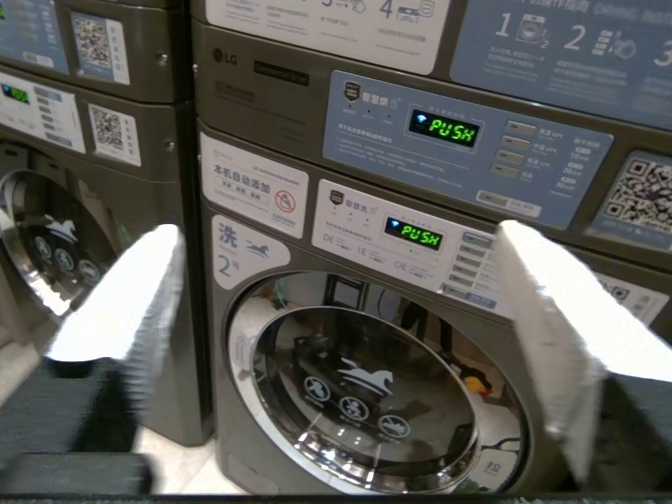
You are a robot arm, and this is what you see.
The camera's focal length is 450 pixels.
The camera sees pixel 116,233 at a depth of 0.865 m.
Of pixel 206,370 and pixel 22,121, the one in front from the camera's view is pixel 22,121.
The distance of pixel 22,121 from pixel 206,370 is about 0.675 m.
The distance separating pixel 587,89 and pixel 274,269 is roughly 0.467 m.
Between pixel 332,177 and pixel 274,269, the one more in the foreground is pixel 332,177.
